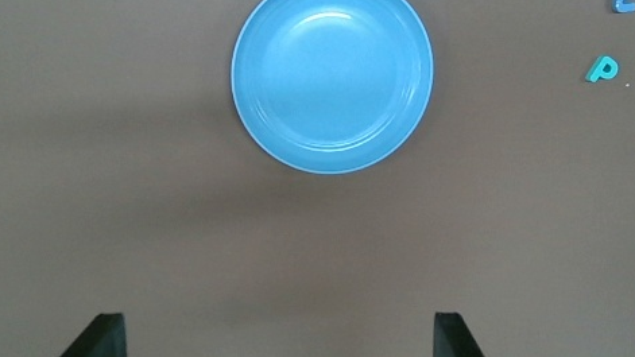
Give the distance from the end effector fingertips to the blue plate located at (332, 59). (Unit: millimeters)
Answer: 380
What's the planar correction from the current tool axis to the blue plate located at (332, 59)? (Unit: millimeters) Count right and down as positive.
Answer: [28, -97]
